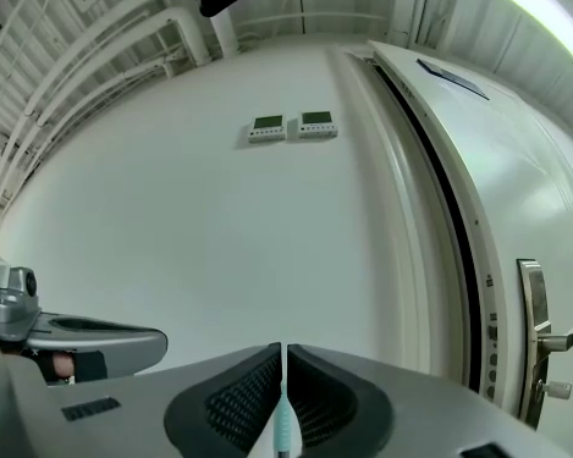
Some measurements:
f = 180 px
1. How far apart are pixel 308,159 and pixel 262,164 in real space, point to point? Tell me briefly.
Approximately 96 millimetres.
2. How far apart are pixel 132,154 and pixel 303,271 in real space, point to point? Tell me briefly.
Approximately 672 millimetres.
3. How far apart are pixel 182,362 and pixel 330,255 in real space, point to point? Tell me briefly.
Approximately 297 millimetres.
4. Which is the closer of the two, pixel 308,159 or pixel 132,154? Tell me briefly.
Pretty sure it's pixel 308,159.
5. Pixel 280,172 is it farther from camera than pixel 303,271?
Yes.
